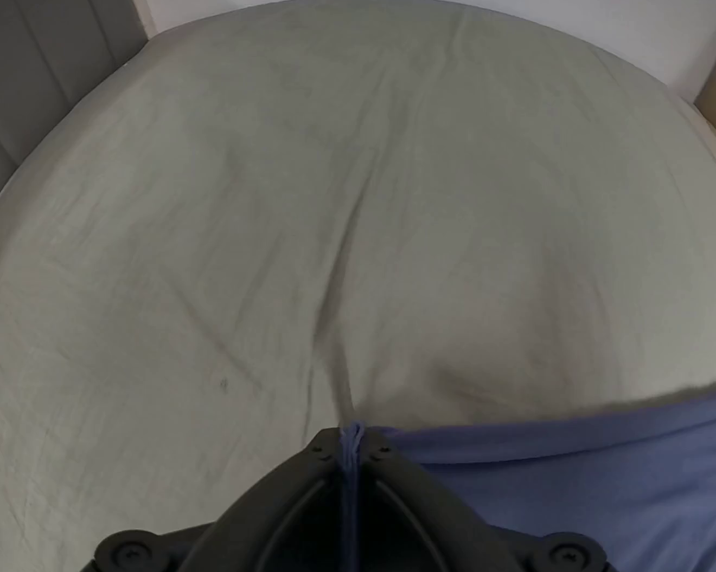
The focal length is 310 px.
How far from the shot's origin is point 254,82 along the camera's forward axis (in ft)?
0.788

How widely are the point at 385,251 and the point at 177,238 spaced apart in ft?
0.382

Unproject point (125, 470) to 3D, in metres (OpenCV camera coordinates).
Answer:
(-0.108, 0.084, 0.098)

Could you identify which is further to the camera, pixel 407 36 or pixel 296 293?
pixel 407 36

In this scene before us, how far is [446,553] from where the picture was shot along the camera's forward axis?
4.5cm

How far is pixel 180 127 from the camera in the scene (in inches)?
8.37

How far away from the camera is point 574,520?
9.3 cm

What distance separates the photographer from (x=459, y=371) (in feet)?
0.394

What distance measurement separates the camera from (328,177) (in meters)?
0.171

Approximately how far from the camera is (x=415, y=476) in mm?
72

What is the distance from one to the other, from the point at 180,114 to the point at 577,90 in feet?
1.394

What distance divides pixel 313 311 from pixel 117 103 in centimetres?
40.4

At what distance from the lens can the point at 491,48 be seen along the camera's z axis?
11.47 inches

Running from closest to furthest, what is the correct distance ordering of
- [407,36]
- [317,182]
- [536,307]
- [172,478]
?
[172,478]
[536,307]
[317,182]
[407,36]

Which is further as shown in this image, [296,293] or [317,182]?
[317,182]

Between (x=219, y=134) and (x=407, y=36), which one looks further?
(x=407, y=36)

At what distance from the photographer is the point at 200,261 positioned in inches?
5.79

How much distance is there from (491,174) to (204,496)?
226 mm

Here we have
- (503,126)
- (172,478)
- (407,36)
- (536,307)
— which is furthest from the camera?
(407,36)

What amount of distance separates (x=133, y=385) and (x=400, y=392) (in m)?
0.125

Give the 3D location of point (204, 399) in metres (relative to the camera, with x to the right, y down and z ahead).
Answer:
(-0.066, 0.048, 0.115)

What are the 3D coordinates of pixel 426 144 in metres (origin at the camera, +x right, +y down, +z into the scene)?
(0.045, -0.093, 0.185)

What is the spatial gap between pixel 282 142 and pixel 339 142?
0.126ft
